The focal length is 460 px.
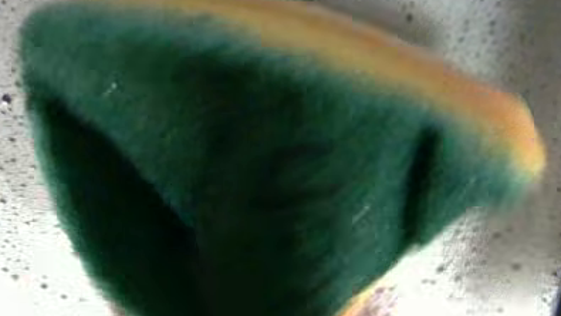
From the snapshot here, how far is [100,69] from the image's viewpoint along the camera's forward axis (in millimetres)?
76

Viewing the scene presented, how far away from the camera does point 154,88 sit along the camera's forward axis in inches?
3.00

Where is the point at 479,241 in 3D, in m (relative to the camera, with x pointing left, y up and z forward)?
(-0.039, -0.016, 0.092)

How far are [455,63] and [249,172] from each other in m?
0.043

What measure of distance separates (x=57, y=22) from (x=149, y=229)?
0.129 ft

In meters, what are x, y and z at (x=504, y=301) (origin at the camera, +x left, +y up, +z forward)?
(-0.047, -0.030, 0.097)

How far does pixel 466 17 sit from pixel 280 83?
3.7cm

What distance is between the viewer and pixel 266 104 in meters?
0.075

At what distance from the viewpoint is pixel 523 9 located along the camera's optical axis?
0.084 meters

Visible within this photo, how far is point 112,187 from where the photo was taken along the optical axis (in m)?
0.083

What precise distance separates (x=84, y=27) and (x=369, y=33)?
4.8 centimetres

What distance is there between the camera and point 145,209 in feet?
0.275

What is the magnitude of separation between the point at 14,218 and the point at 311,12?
2.70 inches

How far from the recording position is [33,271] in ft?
0.299

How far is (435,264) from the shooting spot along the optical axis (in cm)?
9.3

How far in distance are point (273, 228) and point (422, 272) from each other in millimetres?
34

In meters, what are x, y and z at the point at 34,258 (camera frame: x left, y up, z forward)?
(0.050, -0.020, 0.091)

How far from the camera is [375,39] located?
3.19 inches
